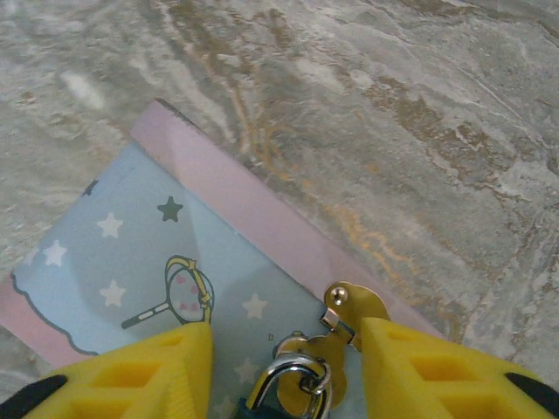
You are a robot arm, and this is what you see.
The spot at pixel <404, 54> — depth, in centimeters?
24.7
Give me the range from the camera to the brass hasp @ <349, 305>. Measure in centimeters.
20.1
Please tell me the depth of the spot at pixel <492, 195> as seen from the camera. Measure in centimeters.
24.5
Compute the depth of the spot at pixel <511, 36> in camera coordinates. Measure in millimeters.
260
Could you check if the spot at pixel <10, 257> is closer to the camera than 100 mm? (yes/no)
no
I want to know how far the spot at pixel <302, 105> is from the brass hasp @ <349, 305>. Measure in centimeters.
13.5
